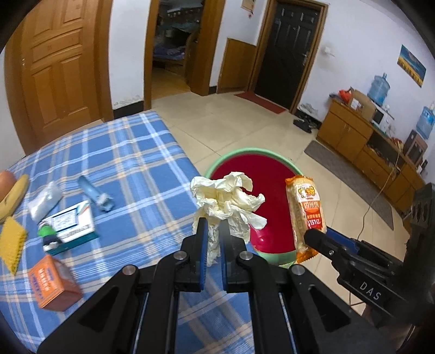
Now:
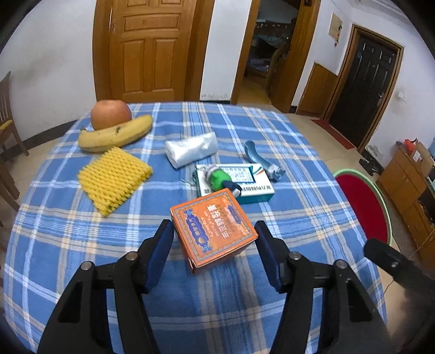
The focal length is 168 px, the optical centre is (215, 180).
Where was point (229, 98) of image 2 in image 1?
[142, 99]
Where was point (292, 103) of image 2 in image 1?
[210, 84]
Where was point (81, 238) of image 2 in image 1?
out of view
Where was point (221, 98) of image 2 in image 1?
[134, 100]
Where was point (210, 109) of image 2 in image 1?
[74, 141]
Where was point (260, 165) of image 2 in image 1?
[87, 201]
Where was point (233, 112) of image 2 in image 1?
[96, 134]
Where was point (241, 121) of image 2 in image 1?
[98, 143]
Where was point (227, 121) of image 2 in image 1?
[84, 150]
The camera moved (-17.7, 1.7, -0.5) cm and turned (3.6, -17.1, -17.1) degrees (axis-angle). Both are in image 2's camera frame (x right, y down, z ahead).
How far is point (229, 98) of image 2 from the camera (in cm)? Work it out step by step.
In image 1: (142, 99)
Lens distortion: too large to triangulate
Depth by eye ≈ 163.3 cm
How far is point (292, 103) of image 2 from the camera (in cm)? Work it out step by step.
In image 1: (210, 84)
Lens distortion: too large to triangulate
Depth by eye ≈ 202.6 cm
